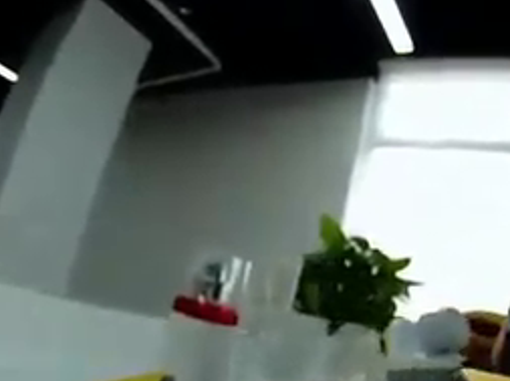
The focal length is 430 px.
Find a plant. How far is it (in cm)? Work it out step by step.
Pixel: (351, 283)
Endpoints: (305, 261), (395, 310)
Size in pixels = sqrt((395 - 305)**2 + (310 - 261)**2) = 102 px
True size ~ 24.7 cm
Depth = focal length * true size / size in pixels = 430 * 24.7 / 102 = 104.1 cm
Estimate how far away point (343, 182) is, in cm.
277.0
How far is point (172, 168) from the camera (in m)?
3.498
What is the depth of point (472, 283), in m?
2.212
